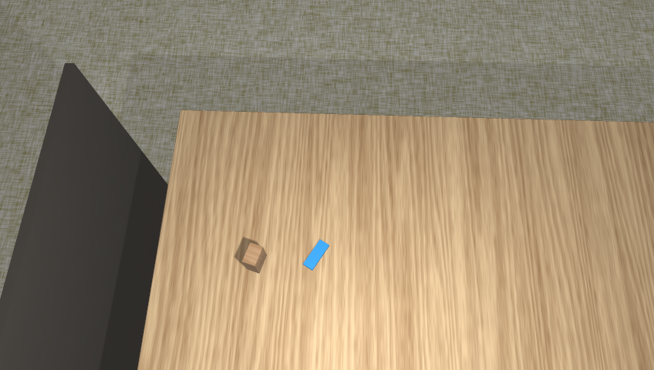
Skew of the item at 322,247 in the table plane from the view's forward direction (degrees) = 35
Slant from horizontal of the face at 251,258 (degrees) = 0
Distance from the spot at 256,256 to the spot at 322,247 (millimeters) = 144
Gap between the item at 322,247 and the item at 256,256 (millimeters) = 78
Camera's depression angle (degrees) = 68
